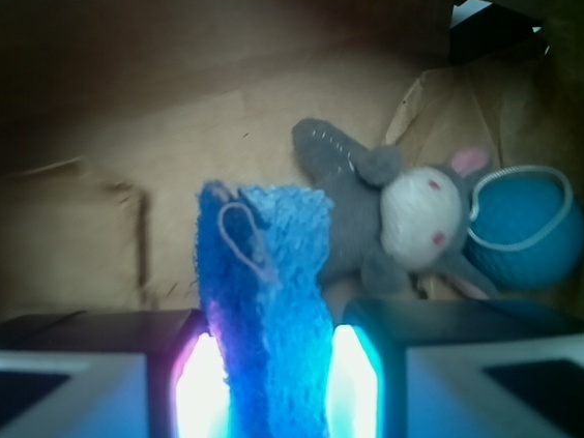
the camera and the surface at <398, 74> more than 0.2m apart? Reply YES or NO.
NO.
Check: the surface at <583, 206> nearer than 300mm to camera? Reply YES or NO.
YES.
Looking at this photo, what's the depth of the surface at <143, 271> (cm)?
Roughly 12.3cm.
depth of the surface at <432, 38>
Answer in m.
Close to 0.141m.
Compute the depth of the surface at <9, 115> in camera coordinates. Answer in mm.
Its depth is about 111mm.
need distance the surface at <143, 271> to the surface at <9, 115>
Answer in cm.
Just about 7.7cm.
